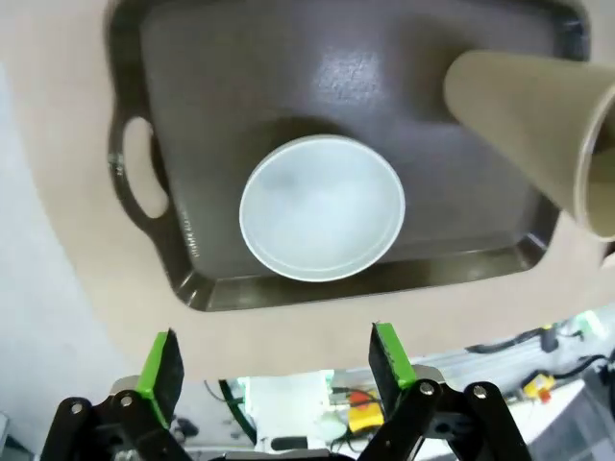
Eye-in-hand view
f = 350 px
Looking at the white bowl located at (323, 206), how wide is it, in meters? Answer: 0.113 m or so.
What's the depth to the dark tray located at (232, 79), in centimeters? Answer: Approximately 23.2 cm.
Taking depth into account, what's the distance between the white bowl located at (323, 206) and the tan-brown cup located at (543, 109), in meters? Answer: roughly 0.172 m
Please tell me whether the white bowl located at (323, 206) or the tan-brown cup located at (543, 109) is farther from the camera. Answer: Probably the white bowl.
